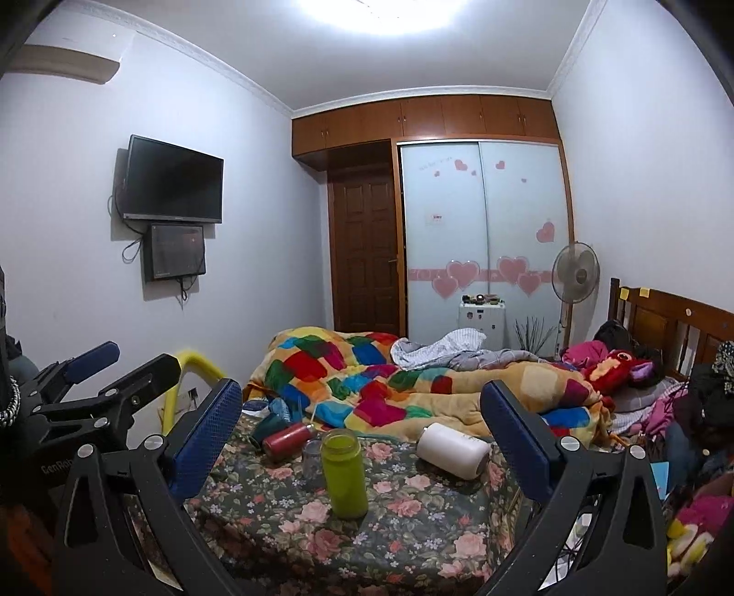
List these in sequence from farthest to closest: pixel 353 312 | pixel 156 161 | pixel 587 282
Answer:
pixel 353 312
pixel 587 282
pixel 156 161

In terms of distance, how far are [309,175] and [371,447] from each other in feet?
9.63

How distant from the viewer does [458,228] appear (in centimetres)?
220.6

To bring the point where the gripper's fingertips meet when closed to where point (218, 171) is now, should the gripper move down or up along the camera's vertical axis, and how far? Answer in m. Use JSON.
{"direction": "up", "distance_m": 0.880}

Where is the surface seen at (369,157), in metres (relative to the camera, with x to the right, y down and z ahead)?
(0.110, -1.506, 2.658)

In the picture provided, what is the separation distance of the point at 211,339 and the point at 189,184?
0.96 m

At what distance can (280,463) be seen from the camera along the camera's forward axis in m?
0.54

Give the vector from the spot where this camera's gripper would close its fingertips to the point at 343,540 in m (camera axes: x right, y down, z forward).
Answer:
(-0.025, 0.348, 0.212)

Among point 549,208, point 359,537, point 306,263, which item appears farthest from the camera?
point 306,263

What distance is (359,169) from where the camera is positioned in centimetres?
298.5

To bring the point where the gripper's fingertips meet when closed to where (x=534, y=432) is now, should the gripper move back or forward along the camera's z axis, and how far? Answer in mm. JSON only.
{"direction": "back", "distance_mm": 50}

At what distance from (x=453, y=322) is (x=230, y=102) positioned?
255.2 centimetres

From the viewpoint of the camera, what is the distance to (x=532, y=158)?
1858mm

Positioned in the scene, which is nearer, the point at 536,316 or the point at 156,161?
the point at 156,161

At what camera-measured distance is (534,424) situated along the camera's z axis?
0.08 m

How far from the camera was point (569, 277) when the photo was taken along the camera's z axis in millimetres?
1494

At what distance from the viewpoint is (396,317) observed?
3.11 m

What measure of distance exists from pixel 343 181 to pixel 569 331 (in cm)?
282.0

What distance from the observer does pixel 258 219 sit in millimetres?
2107

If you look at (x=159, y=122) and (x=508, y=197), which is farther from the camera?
(x=508, y=197)

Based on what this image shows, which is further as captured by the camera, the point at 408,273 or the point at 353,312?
the point at 353,312

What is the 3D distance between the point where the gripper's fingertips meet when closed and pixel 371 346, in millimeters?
1256

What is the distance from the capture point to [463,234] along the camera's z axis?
2.20 meters

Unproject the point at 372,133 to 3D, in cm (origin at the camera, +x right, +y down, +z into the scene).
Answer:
(13.0, -153.3, 223.5)

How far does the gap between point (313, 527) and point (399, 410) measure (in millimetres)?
566

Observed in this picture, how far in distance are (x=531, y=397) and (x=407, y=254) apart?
5.942 feet

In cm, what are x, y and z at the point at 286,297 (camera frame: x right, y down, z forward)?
(-65.5, -5.1, 253.8)
